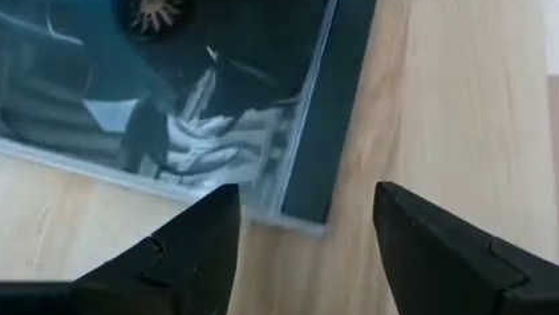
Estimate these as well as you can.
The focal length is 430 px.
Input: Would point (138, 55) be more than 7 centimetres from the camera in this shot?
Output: Yes
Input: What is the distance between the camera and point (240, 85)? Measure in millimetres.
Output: Close to 141 millimetres.
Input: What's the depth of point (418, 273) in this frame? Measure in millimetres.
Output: It's 84 millimetres away.
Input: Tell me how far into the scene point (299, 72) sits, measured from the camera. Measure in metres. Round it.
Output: I'd estimate 0.14 metres.
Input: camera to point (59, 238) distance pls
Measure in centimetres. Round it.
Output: Its depth is about 13 centimetres.
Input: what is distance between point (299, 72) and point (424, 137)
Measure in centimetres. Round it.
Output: It comes to 4 centimetres.
